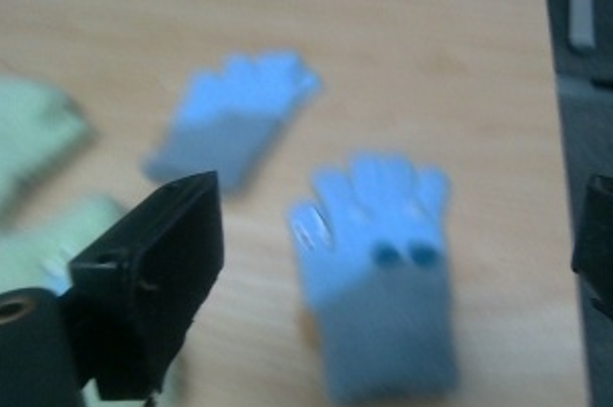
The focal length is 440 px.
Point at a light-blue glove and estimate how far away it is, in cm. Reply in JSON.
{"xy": [368, 234], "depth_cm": 22.7}
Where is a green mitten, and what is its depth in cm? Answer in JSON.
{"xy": [11, 127], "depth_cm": 28.0}
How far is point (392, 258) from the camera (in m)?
0.215
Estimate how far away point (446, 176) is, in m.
0.262
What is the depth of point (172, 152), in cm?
26.5
